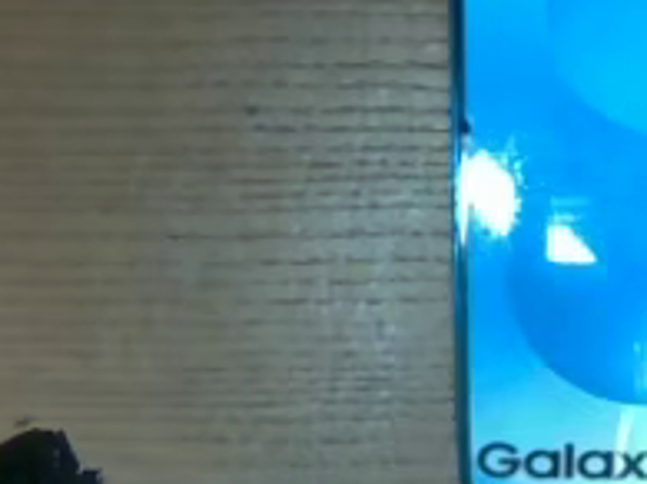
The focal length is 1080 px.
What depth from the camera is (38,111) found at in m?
0.21

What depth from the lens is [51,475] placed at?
103mm

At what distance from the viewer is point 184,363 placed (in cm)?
23.2

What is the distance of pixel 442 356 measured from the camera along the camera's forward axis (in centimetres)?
22.1

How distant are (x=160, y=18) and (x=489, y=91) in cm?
5.9

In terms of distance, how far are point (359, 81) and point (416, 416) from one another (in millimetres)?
72

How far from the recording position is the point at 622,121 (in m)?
0.18

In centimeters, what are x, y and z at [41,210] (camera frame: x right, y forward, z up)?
(-5.0, 22.2, 0.7)

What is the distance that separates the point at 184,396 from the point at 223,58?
73 millimetres

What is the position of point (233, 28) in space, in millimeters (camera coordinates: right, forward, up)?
(-15, 197, 38)

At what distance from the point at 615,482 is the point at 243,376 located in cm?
7.7

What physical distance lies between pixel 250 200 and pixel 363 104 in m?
0.03

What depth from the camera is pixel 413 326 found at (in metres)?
0.22

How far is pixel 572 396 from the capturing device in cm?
21.0

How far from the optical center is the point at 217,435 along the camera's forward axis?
239mm

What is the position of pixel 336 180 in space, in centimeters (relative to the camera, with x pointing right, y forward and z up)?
(0.3, 20.7, 1.2)

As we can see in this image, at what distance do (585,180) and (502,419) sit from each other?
0.05 metres

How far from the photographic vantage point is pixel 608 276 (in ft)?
0.64
